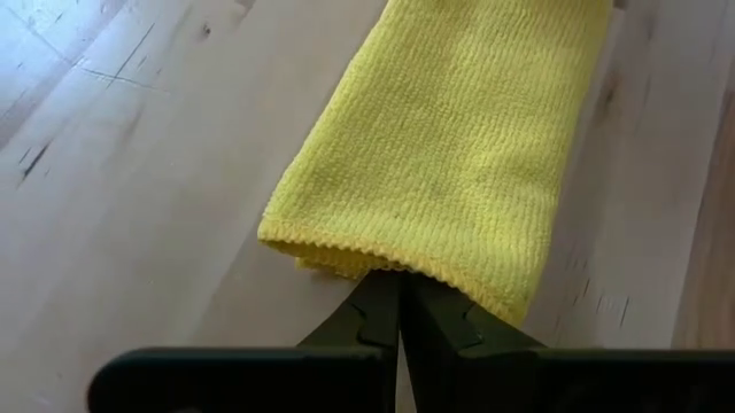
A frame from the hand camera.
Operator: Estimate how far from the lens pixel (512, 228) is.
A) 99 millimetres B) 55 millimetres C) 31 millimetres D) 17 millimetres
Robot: A
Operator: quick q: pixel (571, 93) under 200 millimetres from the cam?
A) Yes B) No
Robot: A
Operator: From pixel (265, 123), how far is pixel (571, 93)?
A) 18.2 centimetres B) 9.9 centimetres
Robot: B
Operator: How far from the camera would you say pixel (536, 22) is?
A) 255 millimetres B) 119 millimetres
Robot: B
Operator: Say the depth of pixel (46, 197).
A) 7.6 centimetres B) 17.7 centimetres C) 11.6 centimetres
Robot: C
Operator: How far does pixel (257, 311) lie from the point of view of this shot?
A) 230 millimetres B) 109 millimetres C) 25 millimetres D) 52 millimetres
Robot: B
